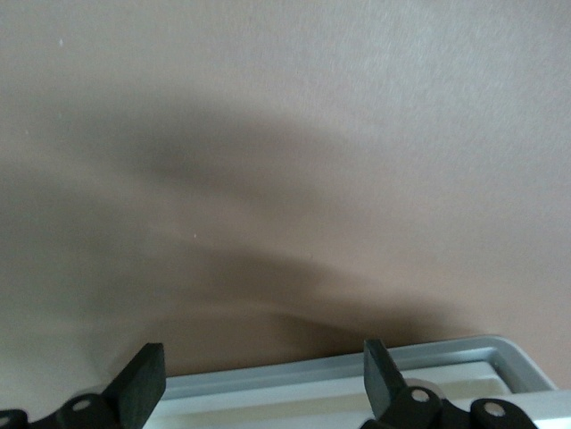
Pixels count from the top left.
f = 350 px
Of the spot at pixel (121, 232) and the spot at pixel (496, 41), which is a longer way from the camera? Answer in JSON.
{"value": "spot at pixel (121, 232)"}
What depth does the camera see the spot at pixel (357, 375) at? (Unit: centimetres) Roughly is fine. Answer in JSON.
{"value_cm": 20}
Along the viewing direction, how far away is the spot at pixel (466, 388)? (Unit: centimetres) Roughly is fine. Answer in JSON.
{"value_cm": 18}
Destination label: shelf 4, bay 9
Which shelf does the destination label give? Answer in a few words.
Shelf 4
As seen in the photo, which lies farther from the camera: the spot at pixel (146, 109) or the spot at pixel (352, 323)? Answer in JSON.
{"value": "spot at pixel (352, 323)"}
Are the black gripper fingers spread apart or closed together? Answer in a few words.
Spread apart
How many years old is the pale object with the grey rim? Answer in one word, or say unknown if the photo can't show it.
Unknown
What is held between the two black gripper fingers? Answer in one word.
Nothing
